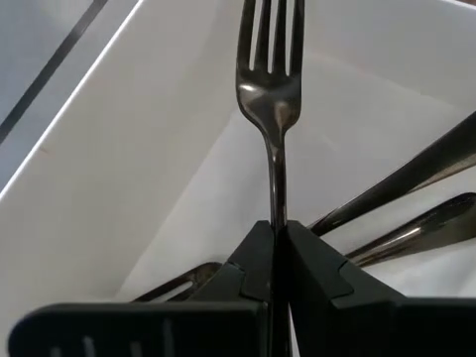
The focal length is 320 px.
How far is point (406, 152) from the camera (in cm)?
14.4
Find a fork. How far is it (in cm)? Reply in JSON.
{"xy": [269, 88], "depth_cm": 11.3}
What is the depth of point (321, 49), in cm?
16.5
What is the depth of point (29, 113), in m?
1.340
